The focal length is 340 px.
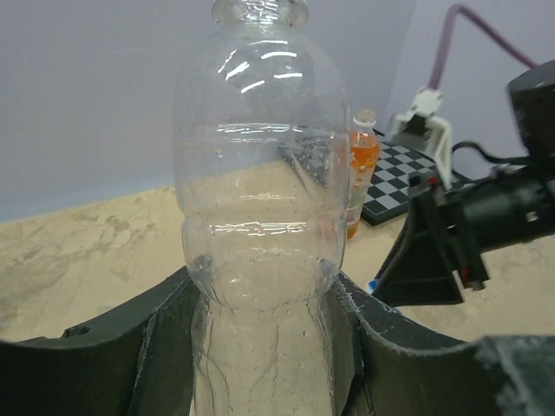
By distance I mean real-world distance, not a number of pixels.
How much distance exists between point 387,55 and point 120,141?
649 mm

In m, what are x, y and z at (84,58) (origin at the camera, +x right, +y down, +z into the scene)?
(-0.299, -0.229, 0.503)

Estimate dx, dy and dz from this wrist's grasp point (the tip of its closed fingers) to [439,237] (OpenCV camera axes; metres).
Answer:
(0.131, -0.003, 0.116)

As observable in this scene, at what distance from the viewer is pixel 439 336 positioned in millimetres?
71

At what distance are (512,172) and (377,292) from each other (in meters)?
0.148

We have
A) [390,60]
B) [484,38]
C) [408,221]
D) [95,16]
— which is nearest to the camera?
[408,221]

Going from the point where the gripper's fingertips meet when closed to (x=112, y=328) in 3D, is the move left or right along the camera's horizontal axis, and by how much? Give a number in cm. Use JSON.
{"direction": "left", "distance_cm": 3.0}

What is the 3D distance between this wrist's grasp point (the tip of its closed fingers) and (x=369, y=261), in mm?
426

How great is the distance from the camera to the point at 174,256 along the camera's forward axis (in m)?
0.509

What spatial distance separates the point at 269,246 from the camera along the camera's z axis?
0.090 meters

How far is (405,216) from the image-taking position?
65.1cm

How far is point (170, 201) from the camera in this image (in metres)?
0.619

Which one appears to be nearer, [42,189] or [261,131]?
[261,131]

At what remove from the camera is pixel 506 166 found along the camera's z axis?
0.268 m

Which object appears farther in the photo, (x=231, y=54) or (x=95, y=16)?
(x=95, y=16)

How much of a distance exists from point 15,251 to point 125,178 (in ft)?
0.698

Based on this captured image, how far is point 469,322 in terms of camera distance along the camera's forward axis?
18.35 inches

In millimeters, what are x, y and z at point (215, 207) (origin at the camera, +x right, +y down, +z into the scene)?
(-18, -1, 90)

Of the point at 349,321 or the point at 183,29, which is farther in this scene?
the point at 183,29

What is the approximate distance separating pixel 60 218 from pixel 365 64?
72.1cm

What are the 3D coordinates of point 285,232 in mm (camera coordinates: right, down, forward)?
(1, 6, 91)

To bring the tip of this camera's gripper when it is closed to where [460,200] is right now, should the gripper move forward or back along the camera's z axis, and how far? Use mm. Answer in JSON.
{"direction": "forward", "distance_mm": 104}

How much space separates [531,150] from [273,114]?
246 mm

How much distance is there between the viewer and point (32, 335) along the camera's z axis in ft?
1.272

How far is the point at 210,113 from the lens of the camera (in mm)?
89

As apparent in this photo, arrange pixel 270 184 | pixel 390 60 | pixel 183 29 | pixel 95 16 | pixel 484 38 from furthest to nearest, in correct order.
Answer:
pixel 390 60, pixel 484 38, pixel 183 29, pixel 95 16, pixel 270 184

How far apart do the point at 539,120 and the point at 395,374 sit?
249 millimetres
